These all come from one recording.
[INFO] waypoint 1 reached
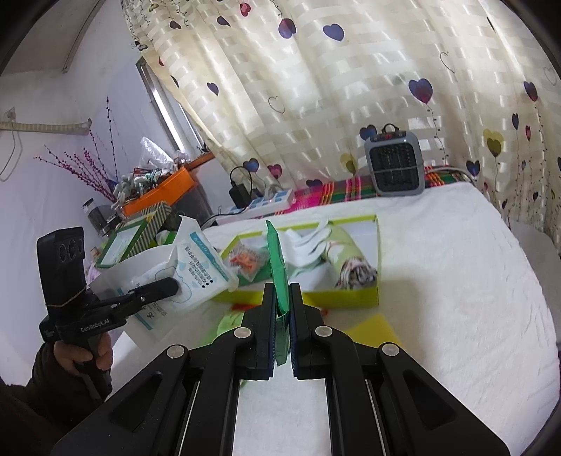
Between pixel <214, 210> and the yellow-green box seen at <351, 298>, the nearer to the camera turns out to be the yellow-green box seen at <351, 298>.
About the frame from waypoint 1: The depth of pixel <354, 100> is 40.9 centimetres.
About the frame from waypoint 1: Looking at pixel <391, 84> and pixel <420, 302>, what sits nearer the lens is pixel <420, 302>.
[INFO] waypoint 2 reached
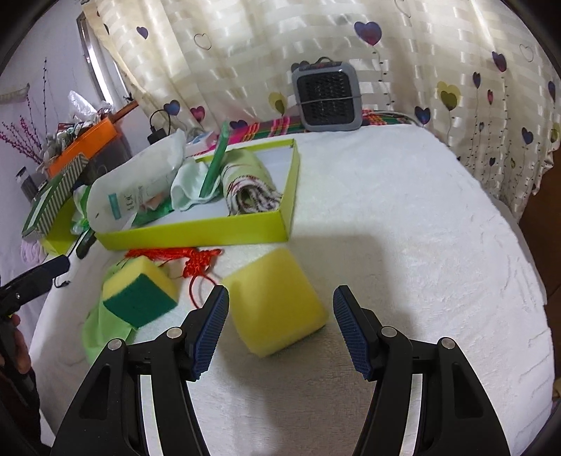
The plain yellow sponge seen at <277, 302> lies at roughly 12.1 centimetres from the camera.
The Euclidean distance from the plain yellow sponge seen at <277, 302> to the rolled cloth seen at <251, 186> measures 9.3 centimetres.
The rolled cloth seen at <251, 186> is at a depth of 16.8 centimetres.
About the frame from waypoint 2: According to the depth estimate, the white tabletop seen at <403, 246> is 15.4 centimetres from the camera.
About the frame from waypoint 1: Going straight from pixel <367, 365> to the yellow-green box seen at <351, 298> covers 16.9 centimetres.
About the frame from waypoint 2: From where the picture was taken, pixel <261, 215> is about 15.9 centimetres away.
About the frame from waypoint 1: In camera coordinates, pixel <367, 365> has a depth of 6.3 centimetres.
